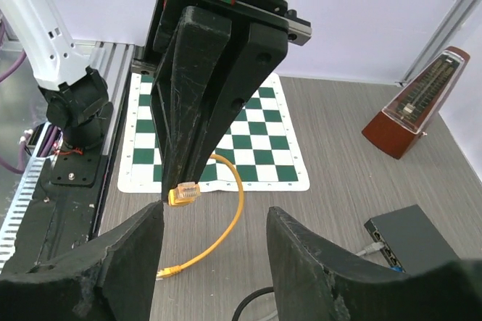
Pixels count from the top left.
If the hand keeps moving straight where it points, how far until the fingertips are level with the yellow plug @ column 185, row 193? Reply in plain English.
Answer: Approx. 1.2 inches.
How should I move, left or right, to get my gripper in line with the yellow plug @ column 185, row 193? Reply in plain English.
Answer: My answer: left.
